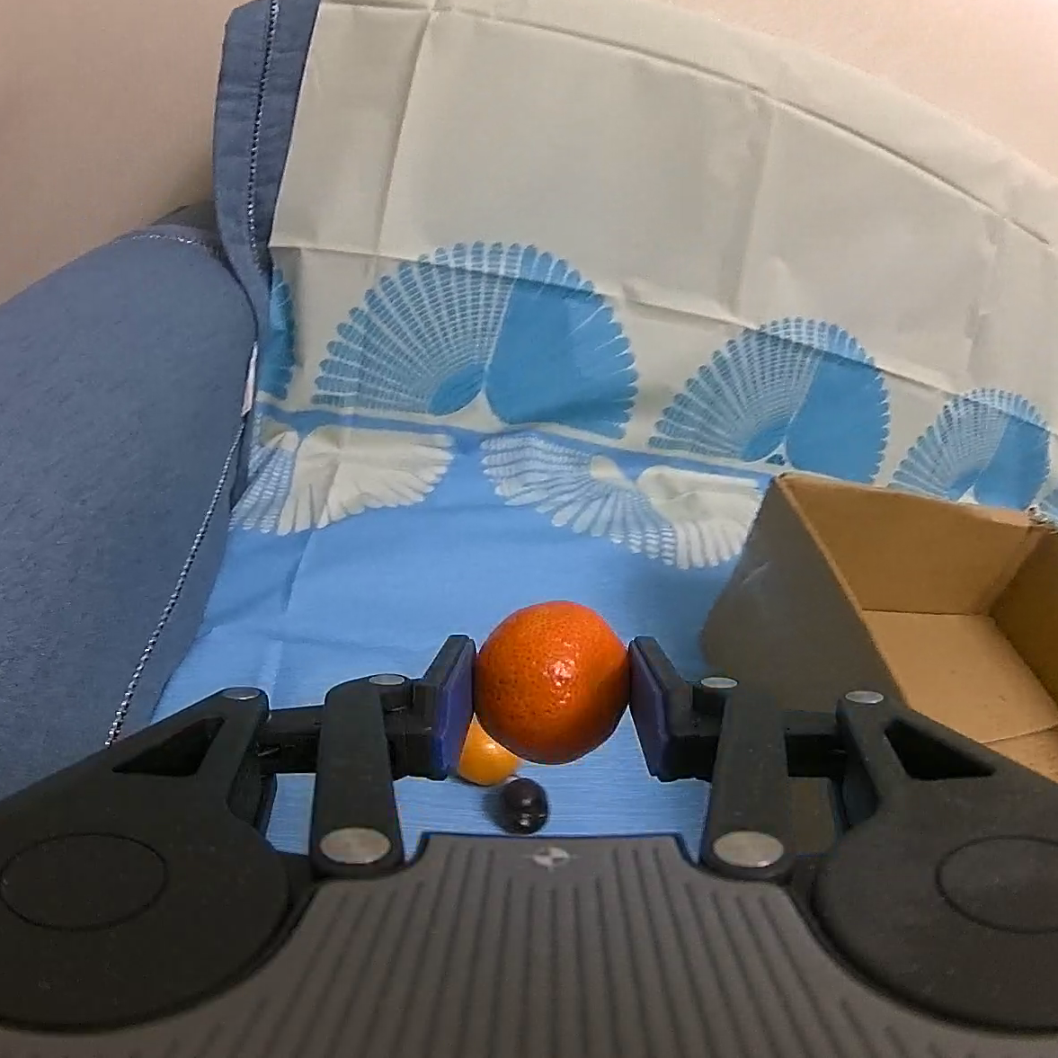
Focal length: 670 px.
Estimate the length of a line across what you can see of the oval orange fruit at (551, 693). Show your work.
True size ≈ 3.6 cm
Edges: (551, 602), (551, 763)
Size in pixels = 763 − 602 = 161 px
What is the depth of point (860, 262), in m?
0.577
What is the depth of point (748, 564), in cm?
40.2
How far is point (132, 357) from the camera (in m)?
0.317
